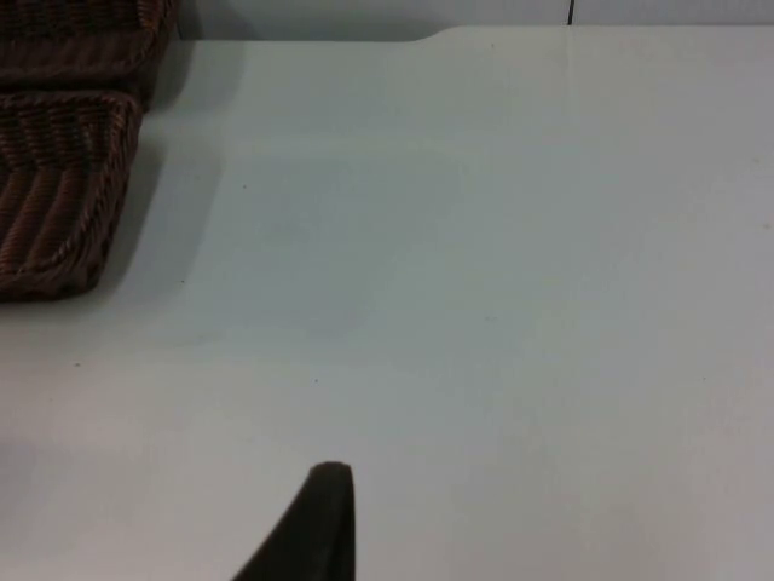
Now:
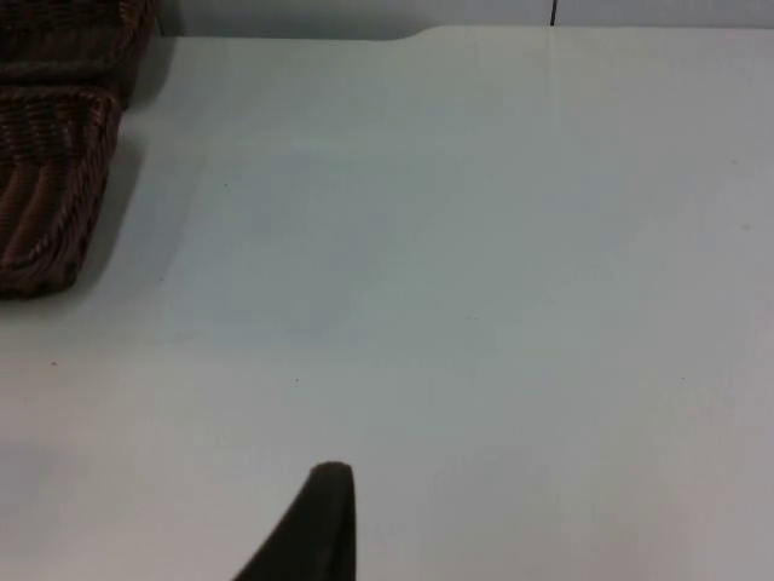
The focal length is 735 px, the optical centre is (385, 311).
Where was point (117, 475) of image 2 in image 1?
[140, 475]
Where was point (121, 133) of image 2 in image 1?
[141, 136]
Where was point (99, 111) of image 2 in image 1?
[120, 115]
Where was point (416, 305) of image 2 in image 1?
[435, 306]
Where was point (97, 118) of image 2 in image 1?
[118, 121]
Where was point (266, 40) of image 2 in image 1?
[284, 42]
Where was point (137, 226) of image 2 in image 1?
[157, 229]
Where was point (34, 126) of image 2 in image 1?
[56, 130]
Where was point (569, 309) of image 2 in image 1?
[589, 309]
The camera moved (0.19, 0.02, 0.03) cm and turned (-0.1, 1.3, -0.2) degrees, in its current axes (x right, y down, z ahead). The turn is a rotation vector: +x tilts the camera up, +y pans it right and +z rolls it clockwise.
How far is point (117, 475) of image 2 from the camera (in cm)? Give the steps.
Match in image 1: (140, 475)
Lens distortion: small
Without the rotation = (140, 475) rotated by (0.1, -1.3, 0.2) degrees = (121, 474)
Disparity in x = 121 - 117 = 4 px, too small to triangulate
Estimated depth ≈ 42.9 cm
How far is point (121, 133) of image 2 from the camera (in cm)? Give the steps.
Match in image 1: (141, 136)
Lens distortion: small
Without the rotation = (141, 136) rotated by (0.1, -1.3, 0.2) degrees = (123, 132)
Disparity in x = 123 - 121 = 2 px, too small to triangulate
Estimated depth ≈ 63.8 cm
